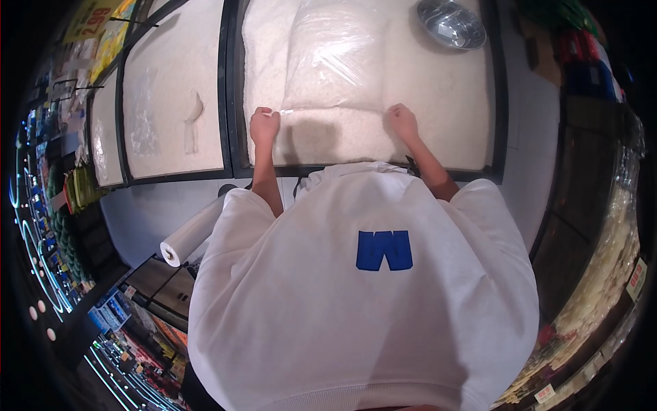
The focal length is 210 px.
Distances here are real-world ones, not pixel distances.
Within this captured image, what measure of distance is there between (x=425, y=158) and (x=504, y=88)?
364mm

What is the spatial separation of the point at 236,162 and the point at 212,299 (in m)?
0.47

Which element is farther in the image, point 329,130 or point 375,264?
point 329,130

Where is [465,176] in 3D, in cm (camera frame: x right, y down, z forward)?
(41.8, -9.9, 57.0)

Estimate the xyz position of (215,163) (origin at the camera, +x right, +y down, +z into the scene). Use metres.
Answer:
(-0.384, -0.143, 0.596)

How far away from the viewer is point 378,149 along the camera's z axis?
55.7 centimetres

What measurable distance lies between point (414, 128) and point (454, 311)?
1.395 feet

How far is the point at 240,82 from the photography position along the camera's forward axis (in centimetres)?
48.6

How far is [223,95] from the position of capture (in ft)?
1.55

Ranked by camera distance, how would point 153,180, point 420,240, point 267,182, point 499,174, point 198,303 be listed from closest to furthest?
point 198,303 → point 420,240 → point 267,182 → point 499,174 → point 153,180

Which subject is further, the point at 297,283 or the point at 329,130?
the point at 329,130

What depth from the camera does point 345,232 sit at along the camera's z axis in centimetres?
21.4

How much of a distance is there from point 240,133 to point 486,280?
0.63 meters

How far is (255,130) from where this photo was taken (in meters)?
0.43

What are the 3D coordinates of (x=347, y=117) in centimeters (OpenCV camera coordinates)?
(3.7, -23.8, 51.7)

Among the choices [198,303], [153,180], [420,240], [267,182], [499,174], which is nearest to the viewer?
[198,303]

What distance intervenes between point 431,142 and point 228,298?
59.7cm

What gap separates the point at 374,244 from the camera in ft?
0.66

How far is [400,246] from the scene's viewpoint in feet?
0.64

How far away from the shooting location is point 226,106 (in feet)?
1.59

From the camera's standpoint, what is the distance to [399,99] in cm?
51.6

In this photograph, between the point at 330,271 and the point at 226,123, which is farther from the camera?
the point at 226,123

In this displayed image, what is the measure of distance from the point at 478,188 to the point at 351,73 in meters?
0.37
